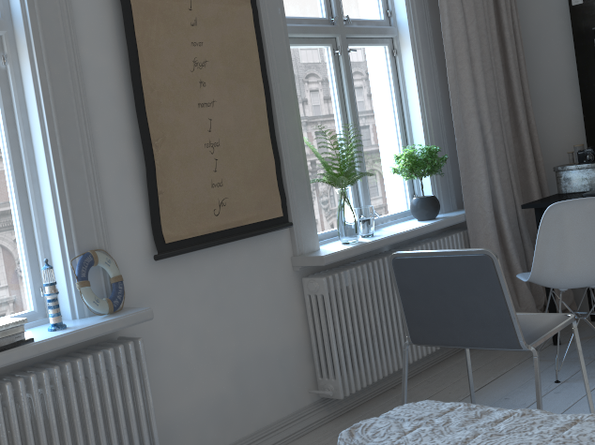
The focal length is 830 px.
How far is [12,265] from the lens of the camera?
2.78 meters

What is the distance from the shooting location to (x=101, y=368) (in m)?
2.71

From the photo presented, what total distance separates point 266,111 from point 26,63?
3.75ft

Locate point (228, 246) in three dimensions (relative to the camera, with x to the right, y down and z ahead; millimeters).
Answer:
(-283, 100, 3401)

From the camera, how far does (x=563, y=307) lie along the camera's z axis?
4948 millimetres

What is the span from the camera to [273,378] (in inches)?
140

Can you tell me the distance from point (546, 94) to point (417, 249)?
4.95 ft

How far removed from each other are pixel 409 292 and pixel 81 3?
157cm

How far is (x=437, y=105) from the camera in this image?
15.4ft

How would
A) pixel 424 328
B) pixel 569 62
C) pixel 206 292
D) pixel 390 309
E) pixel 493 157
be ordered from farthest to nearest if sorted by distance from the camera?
pixel 569 62 > pixel 493 157 > pixel 390 309 > pixel 206 292 > pixel 424 328

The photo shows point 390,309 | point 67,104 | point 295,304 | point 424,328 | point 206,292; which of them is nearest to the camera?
point 67,104

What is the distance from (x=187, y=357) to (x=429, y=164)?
1791mm

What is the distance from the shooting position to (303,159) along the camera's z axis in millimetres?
3764

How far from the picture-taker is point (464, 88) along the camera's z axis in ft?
14.8

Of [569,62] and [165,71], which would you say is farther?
[569,62]

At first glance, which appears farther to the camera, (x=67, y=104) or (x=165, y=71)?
(x=165, y=71)

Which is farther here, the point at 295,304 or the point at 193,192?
the point at 295,304

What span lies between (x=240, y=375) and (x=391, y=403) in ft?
2.75

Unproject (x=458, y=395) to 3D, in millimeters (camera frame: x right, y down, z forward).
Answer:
(728, 788, 3866)

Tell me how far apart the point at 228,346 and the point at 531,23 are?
9.55ft

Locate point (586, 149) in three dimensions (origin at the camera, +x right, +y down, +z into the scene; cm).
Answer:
(154, -39, 458)

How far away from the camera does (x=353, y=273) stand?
150 inches

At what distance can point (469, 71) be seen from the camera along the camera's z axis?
4494 mm
